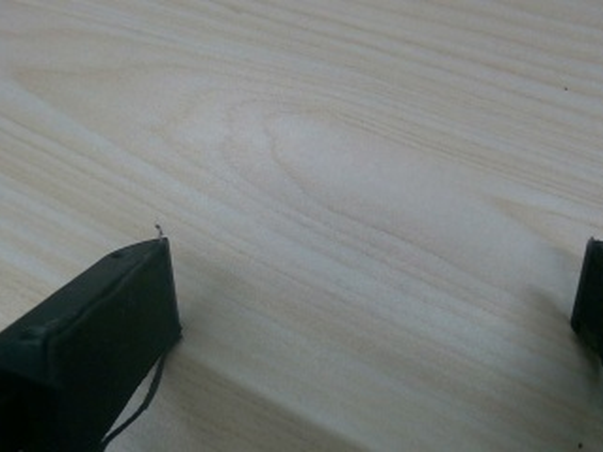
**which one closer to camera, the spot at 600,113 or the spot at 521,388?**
The spot at 521,388.

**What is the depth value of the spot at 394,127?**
8.7 cm.

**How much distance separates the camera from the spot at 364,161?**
8.3 cm.

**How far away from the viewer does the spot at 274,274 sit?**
7.2 cm.

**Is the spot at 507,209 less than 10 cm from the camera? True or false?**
True.

